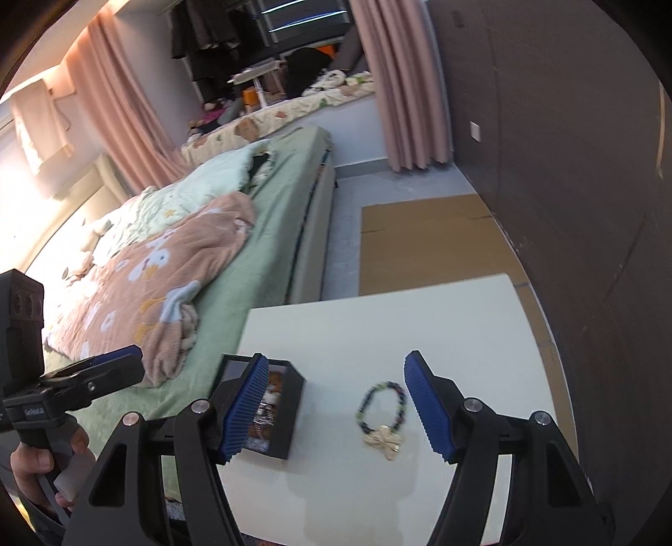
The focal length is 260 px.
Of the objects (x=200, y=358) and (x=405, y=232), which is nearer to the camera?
(x=200, y=358)

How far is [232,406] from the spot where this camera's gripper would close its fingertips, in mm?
63

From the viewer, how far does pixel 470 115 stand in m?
0.989

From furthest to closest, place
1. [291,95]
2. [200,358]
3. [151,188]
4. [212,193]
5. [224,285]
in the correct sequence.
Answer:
[291,95] → [151,188] → [212,193] → [224,285] → [200,358]

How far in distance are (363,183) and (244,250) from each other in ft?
4.111

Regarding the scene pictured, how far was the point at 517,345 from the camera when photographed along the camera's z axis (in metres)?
0.272

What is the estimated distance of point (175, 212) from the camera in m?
0.830

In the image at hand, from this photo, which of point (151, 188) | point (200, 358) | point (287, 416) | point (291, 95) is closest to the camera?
point (287, 416)

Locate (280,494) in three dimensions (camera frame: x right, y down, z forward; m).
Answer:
(-0.066, 0.248, 0.232)

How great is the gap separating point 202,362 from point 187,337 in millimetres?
71

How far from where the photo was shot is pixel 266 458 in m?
0.269

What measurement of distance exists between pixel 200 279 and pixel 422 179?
144.7 centimetres

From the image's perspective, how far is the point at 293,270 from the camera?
0.751 m

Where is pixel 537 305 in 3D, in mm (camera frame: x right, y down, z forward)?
(728, 66, 723)

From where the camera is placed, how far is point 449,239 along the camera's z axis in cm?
107.1

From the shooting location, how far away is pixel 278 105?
1.390 m

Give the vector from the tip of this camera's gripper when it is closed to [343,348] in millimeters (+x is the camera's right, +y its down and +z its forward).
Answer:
(9, 49, 225)

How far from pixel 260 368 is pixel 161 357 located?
40.6cm

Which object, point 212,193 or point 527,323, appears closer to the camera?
point 527,323

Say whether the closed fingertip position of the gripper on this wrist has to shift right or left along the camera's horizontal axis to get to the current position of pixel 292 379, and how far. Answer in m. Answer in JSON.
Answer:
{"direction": "left", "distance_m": 0.053}

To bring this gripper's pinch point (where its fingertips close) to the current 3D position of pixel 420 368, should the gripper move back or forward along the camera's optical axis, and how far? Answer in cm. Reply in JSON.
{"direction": "back", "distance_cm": 2.6}

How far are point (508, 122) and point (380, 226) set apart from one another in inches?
31.81

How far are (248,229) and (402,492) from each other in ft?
2.147

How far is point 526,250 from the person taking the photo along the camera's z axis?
0.801 m

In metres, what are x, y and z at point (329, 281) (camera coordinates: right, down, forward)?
(-0.030, -0.028, 1.107)

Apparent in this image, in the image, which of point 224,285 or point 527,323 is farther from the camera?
point 224,285

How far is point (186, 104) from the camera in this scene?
5.447 feet
